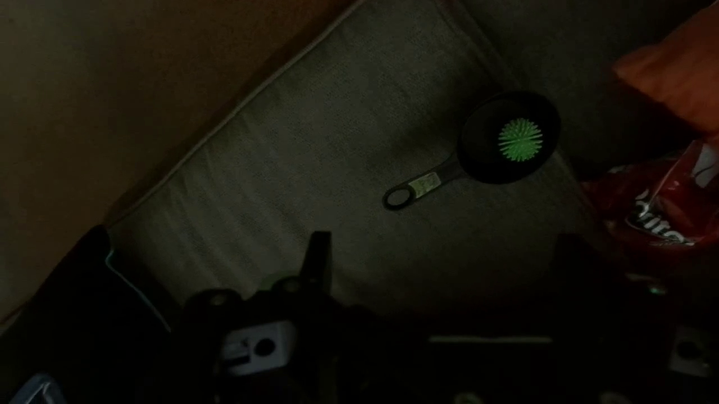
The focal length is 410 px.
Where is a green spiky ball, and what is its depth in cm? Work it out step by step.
Pixel: (520, 140)
Edges: (520, 118), (520, 161)
Size in the image = 161 − 118 = 43 px
True size ≈ 3.9 cm
Depth = focal length × true size / size in the image = 410 × 3.9 / 43 = 37.2 cm
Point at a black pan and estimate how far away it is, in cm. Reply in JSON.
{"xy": [477, 143], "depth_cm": 39.3}
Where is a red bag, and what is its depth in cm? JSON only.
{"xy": [654, 200], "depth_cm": 35.4}
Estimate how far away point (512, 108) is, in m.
0.369
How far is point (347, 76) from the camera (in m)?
0.394
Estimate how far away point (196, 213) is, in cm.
48.0
